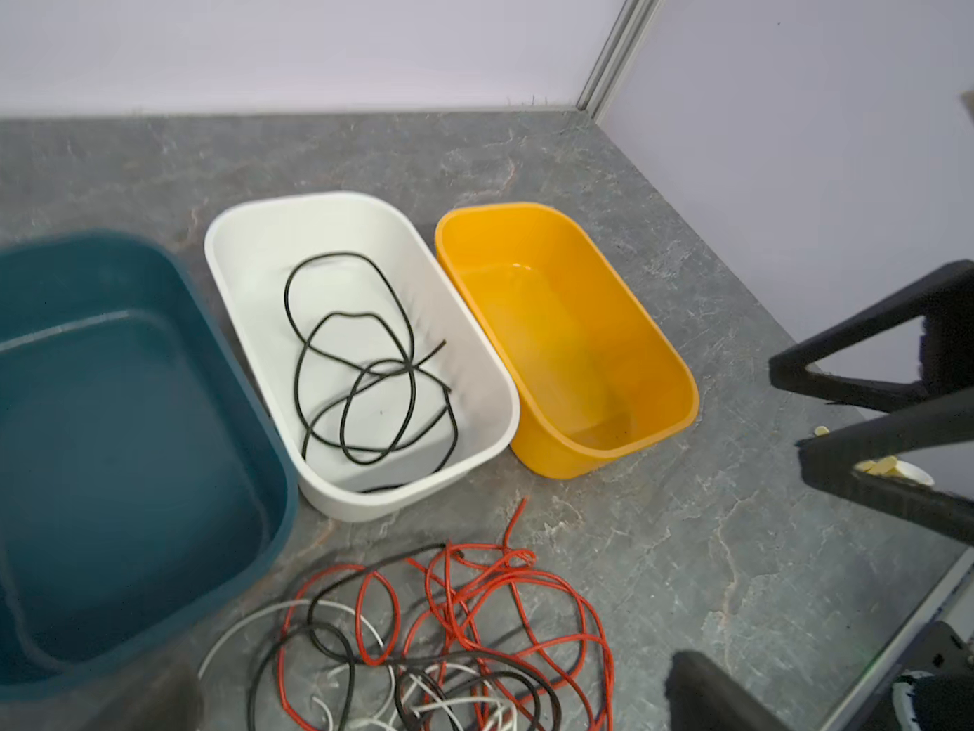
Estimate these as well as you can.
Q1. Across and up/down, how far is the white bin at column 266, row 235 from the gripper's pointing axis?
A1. Left 119 mm, up 38 mm.

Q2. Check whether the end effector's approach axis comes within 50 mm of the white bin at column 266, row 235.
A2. No.

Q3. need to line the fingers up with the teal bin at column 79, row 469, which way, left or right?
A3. Left.

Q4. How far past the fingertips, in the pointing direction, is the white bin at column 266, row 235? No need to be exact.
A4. 336 mm.

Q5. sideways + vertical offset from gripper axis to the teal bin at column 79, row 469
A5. Left 210 mm, down 72 mm.

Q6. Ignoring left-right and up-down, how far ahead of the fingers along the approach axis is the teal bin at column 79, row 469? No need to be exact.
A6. 189 mm.

